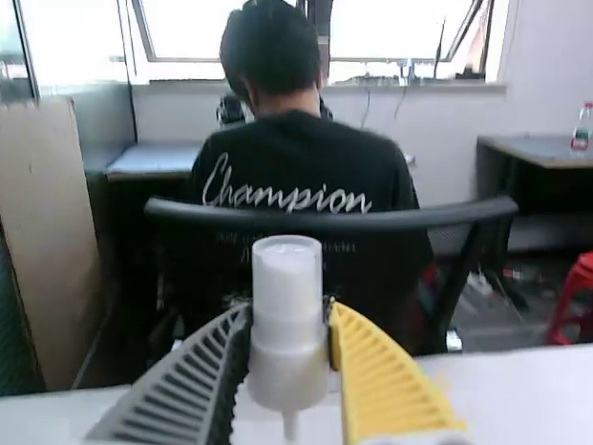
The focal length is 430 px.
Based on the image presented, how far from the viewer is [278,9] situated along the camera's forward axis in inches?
35.96

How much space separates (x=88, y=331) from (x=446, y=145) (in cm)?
204.2

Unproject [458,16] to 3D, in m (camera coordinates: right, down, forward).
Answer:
(0.893, -1.132, 2.380)

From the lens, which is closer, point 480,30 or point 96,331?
point 96,331

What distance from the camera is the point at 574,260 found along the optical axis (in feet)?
9.041

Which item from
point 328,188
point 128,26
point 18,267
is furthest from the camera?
point 128,26

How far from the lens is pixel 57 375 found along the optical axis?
50.29 inches

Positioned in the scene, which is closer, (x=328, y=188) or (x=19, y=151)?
(x=328, y=188)

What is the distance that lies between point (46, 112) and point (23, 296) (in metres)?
0.551

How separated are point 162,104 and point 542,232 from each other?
2.386 metres

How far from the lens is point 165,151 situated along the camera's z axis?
2067 mm

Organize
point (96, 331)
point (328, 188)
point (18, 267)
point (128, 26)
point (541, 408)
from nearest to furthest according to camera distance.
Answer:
1. point (541, 408)
2. point (328, 188)
3. point (18, 267)
4. point (96, 331)
5. point (128, 26)

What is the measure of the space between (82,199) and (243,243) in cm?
118.6

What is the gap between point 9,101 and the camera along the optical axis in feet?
3.758

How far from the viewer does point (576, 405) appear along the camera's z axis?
0.471 meters

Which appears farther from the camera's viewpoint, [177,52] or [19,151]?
[177,52]

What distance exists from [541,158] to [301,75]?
1.507 metres

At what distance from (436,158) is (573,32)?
0.975 m

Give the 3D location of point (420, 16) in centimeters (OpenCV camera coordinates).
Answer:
(67.9, -112.5, 236.7)

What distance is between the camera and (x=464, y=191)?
261.1 cm

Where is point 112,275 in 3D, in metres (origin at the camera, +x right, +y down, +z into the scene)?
(-0.756, 0.218, 1.778)

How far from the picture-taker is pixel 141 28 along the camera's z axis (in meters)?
2.352

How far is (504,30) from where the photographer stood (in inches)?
90.91
